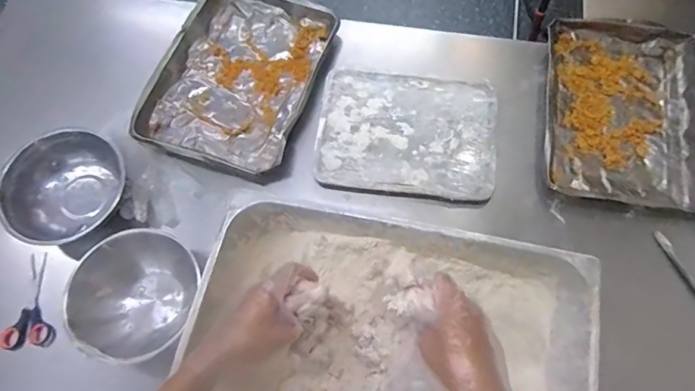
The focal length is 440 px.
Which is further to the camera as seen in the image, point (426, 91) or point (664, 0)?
point (664, 0)

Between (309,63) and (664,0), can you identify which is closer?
(309,63)

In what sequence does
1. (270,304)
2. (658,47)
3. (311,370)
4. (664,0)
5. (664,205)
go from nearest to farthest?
(270,304), (311,370), (664,205), (658,47), (664,0)

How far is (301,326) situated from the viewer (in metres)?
0.522

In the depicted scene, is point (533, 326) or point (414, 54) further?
point (414, 54)

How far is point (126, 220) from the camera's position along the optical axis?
76.7 centimetres

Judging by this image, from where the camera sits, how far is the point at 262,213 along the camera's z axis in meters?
0.657

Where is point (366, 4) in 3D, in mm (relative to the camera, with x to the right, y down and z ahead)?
(92, -883, 2049)

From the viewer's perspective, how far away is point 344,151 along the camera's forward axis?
31.02 inches

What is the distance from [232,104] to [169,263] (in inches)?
12.36

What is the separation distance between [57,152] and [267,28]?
44.4 centimetres

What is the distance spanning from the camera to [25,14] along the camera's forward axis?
96.4 cm

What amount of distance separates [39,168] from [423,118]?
0.674 meters

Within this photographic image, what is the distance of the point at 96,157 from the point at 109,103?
0.432 meters

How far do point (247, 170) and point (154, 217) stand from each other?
0.175 meters

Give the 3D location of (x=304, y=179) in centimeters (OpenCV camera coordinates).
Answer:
(-7.4, -2.7, 78.1)

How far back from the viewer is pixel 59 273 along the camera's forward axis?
0.775 m

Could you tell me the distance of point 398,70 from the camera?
915 millimetres

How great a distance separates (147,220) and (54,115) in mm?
543

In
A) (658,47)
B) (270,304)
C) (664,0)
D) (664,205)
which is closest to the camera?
(270,304)

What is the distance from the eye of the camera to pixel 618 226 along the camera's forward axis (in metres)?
0.754

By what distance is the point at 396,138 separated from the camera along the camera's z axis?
2.601ft

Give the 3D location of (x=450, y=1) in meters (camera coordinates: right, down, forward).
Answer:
(0.471, -0.878, 1.985)
